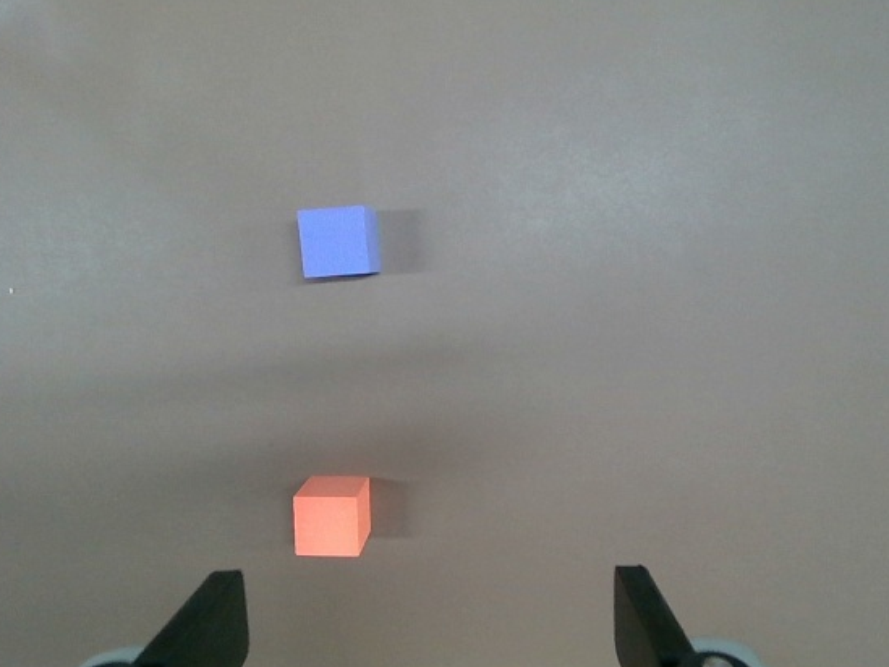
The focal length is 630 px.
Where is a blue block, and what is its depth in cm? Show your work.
Location: (336, 235)
Edge pixels: (336, 208), (341, 274)
Size in pixels = sqrt((341 - 336)**2 + (274 - 208)**2) = 66 px
Real size ~ 5.8 cm
Distance from the camera = focal length * real size / size in pixels = 630 * 5.8 / 66 = 55.4 cm
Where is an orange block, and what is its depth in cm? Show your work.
Location: (332, 502)
Edge pixels: (331, 476), (331, 556)
Size in pixels = 556 - 476 = 80 px
Real size ~ 7.8 cm
Distance from the camera = focal length * real size / size in pixels = 630 * 7.8 / 80 = 61.4 cm
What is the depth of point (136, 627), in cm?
69.1
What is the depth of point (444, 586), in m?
0.668
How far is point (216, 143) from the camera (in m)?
0.603
